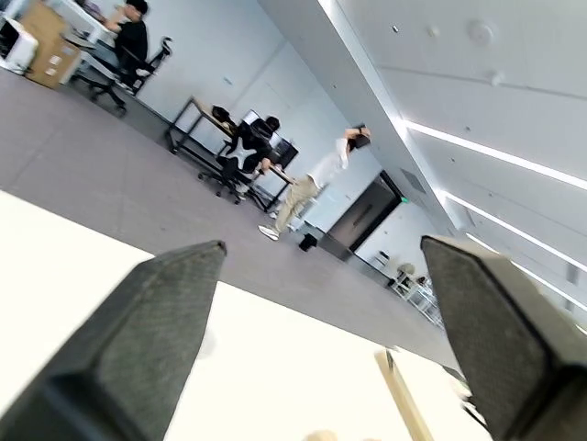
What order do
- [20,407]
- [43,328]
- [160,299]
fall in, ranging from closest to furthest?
[20,407]
[160,299]
[43,328]

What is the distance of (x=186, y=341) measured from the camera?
0.074 m

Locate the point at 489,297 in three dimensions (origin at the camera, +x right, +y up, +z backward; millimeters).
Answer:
(41, -14, -64)

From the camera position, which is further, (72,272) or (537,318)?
(72,272)

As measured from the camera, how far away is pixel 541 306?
0.060 m

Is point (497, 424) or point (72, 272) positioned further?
point (72, 272)

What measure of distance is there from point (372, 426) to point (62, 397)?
0.503 m

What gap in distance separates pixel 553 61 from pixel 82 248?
2.871 meters

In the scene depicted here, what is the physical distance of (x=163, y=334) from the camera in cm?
6.4

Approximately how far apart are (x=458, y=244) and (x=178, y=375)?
8.2 centimetres

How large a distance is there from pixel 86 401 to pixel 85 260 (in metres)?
0.342

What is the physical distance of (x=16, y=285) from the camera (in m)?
0.243

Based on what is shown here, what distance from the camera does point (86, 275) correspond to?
0.299 m

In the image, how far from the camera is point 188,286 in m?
0.074

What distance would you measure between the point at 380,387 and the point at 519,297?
1.908ft

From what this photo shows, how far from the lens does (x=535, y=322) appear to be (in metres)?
0.057

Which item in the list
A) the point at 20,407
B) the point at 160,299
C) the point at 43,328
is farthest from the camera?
the point at 43,328

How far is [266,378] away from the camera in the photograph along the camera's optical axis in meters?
0.359

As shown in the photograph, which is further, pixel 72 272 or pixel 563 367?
pixel 72 272

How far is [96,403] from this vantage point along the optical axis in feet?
0.155

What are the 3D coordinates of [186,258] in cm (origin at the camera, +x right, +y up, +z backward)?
(-3.3, -0.6, -7.5)

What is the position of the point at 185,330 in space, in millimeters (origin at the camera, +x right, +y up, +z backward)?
(-33, -25, -73)
